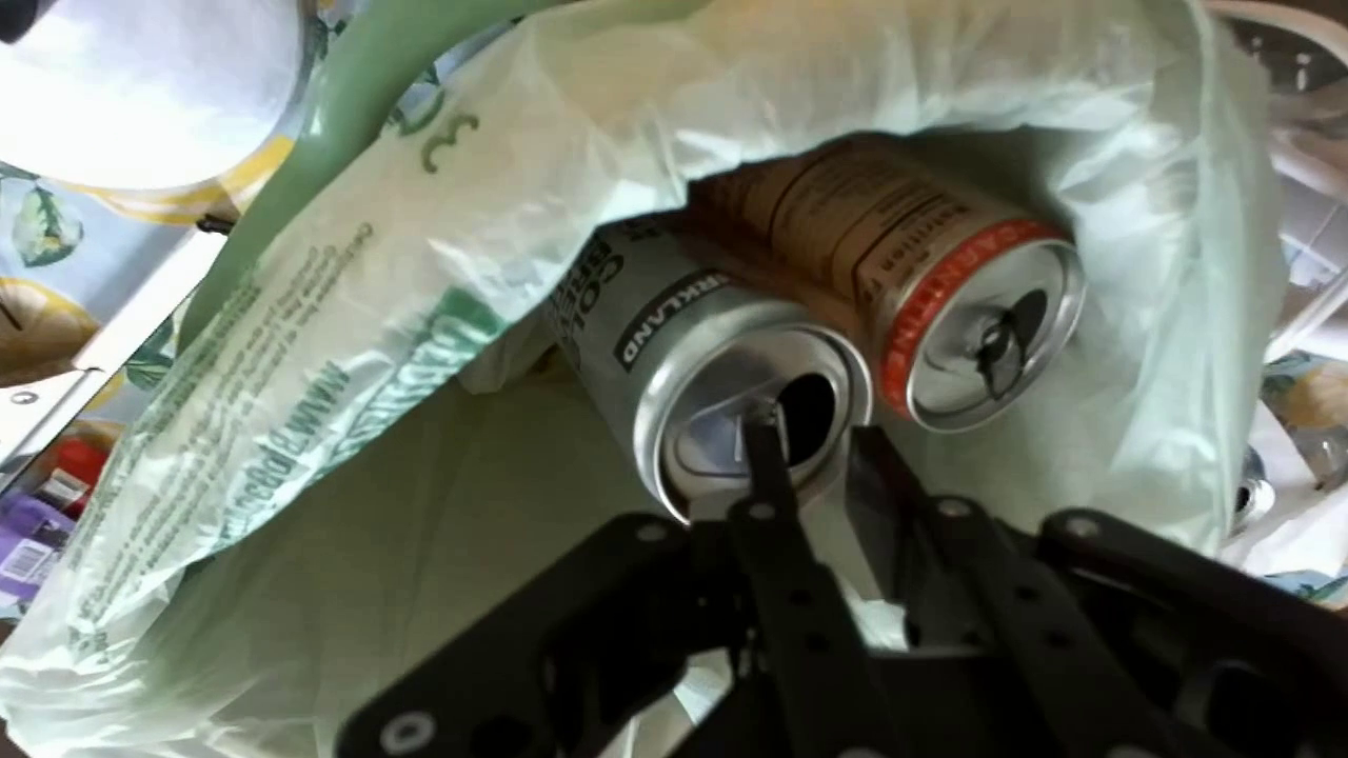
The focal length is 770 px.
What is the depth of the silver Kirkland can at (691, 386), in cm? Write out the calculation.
Real size ≈ 4.7 cm
Edge pixels: (634, 462), (761, 294)
Size in pixels = √((761 − 634)² + (462 − 294)²) = 211 px
Depth = focal length × real size / size in pixels = 770 × 4.7 / 211 = 17.2 cm
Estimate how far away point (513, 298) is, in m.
0.136
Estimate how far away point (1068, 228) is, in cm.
16.6
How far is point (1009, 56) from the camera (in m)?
0.127
